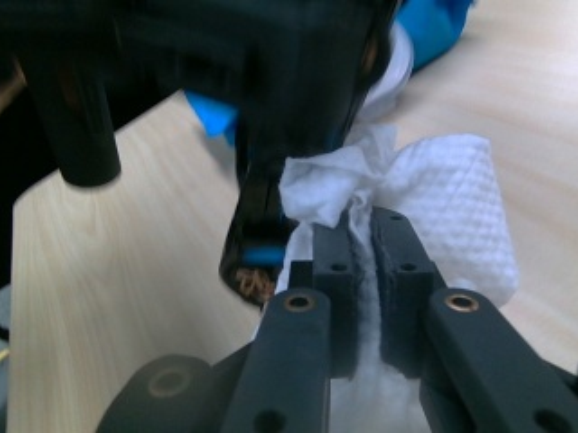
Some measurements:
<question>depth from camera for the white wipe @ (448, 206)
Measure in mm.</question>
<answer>roughly 93 mm</answer>
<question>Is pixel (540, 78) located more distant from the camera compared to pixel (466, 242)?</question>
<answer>yes</answer>
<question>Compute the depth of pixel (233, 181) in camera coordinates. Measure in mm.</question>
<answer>roughly 301 mm</answer>
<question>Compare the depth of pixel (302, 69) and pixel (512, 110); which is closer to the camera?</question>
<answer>pixel (302, 69)</answer>
